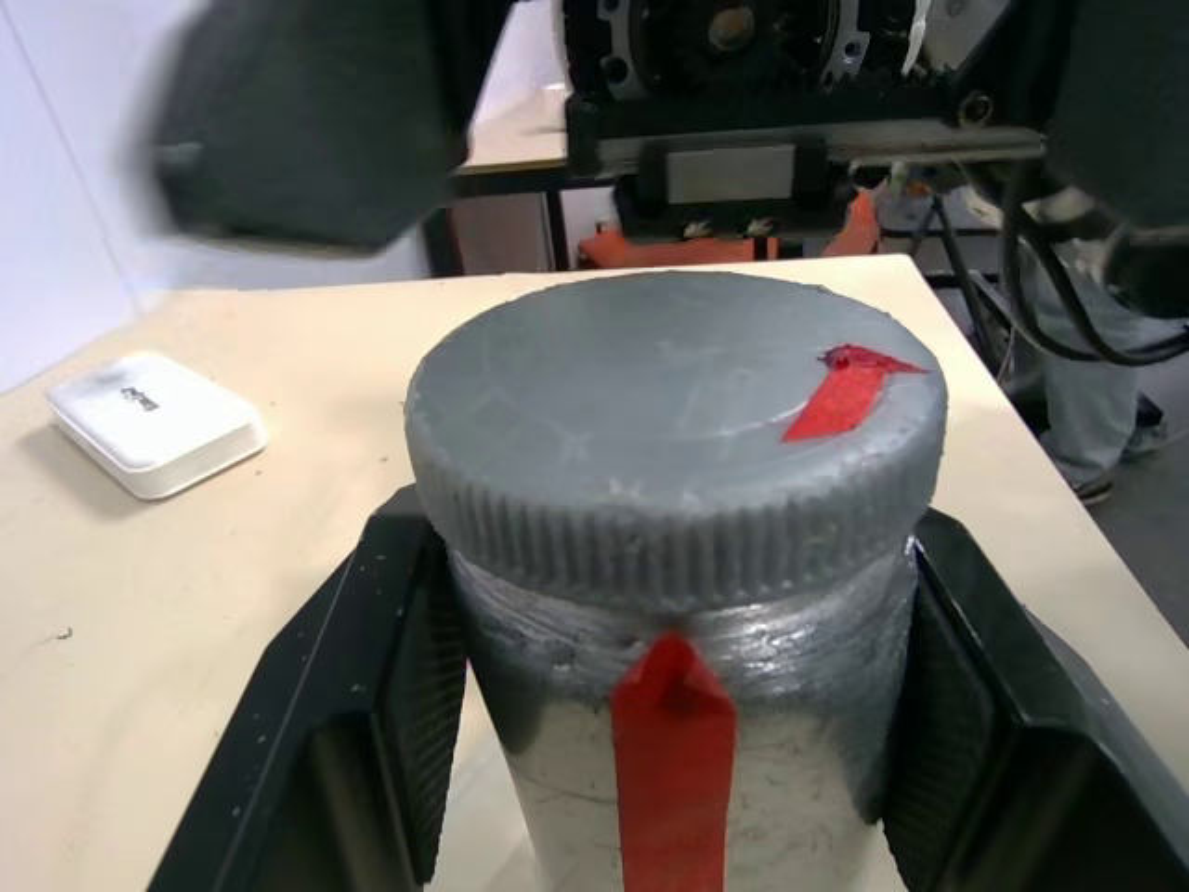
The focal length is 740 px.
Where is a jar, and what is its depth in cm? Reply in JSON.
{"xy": [677, 783], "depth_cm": 6.3}
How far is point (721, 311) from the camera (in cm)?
7.6
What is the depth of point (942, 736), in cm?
6.5
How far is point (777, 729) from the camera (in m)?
0.062
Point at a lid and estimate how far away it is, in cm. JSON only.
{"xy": [669, 428], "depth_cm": 6.0}
